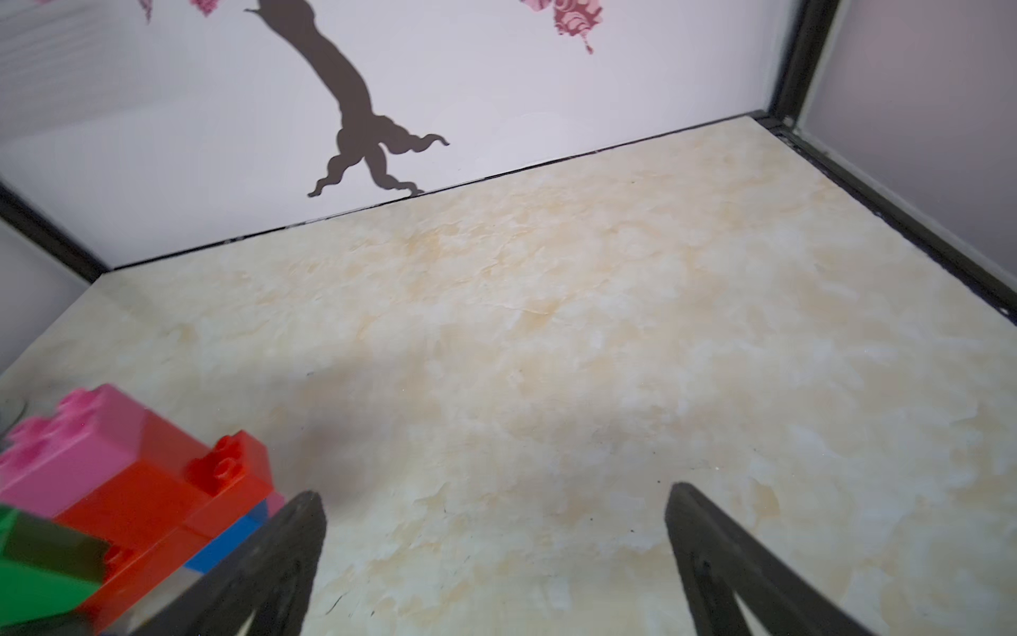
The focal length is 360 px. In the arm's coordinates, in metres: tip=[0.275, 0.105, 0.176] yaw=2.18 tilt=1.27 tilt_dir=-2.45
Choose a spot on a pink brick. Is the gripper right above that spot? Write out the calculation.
Pink brick: pixel (82, 453)
Spot straight below the gripper: (570, 612)
Offset right in the image ≈ -0.154 m
Offset up in the image ≈ 0.024 m
Image right, in the arm's axes = (cos(yaw), sin(yaw)) = (cos(2.18), sin(2.18)) = (-0.572, 0.820)
Image up, in the arm's axes = (-sin(yaw), cos(yaw)) = (-0.820, -0.572)
Move = offset right × image right + offset up × image up = -0.154 × (-0.572, 0.820) + 0.024 × (-0.820, -0.572) = (0.068, -0.140) m
Goal = tip + move = (0.275, 0.105) + (0.068, -0.140) = (0.343, -0.035) m
Distance to move = √(0.068² + (-0.140)²) = 0.156 m
Lined up (within 0.02 m)? 0.156 ≥ 0.02, so no
